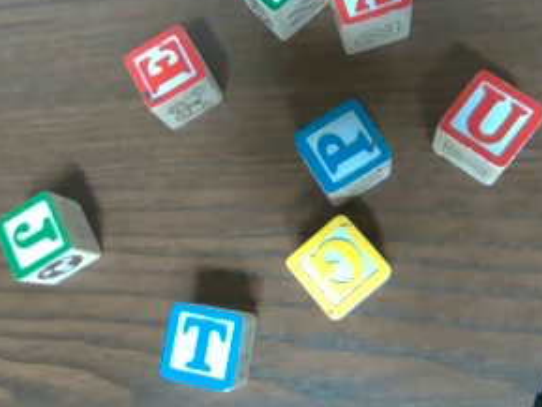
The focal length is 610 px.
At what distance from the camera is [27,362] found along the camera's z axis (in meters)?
0.281

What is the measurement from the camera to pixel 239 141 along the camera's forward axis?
28.3cm

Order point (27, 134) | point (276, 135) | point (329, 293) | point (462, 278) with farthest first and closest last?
point (27, 134) > point (276, 135) > point (462, 278) > point (329, 293)

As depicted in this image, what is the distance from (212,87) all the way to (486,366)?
16.4 centimetres

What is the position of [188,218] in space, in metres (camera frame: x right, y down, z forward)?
(-0.039, 0.007, 0.281)

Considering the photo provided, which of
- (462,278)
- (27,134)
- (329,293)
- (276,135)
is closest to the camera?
(329,293)

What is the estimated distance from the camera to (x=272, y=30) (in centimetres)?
28.4

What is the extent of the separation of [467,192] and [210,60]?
133mm

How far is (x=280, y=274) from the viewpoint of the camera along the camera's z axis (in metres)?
0.269

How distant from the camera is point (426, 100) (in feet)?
0.893

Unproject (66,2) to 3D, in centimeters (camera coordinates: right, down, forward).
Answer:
(-10.8, -10.6, 31.2)

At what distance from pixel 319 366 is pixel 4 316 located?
0.152 m

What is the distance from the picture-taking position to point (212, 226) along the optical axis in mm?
278

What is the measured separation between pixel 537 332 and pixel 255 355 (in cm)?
11.5

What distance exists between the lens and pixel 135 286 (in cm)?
27.9

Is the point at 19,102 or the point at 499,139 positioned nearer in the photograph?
the point at 499,139

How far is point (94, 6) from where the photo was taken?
0.309 meters

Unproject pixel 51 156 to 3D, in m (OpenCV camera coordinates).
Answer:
(-0.110, -0.023, 0.298)

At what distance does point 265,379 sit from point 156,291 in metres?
0.063

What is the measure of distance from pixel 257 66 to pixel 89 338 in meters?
0.149

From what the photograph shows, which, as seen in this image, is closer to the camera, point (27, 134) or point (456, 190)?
point (456, 190)

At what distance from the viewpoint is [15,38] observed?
314 millimetres

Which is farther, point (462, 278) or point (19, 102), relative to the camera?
point (19, 102)
